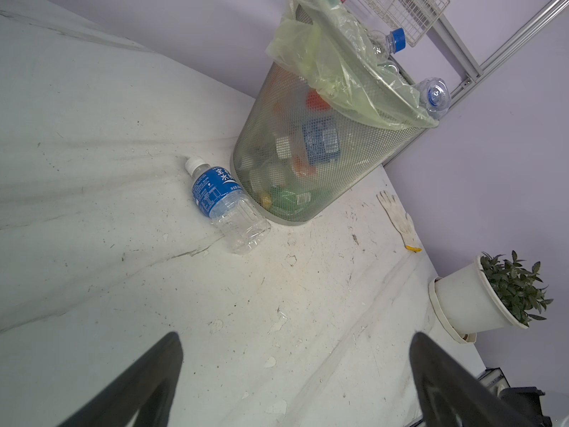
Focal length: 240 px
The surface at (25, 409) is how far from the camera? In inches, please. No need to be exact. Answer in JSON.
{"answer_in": 8}
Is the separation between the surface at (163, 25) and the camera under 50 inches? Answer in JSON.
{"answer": true}
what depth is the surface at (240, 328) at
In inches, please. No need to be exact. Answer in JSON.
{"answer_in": 13}
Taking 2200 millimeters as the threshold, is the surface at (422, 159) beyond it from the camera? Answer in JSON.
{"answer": false}
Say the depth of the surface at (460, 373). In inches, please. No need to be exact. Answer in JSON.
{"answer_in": 3}
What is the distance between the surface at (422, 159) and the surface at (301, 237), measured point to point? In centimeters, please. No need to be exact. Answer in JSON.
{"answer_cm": 67}
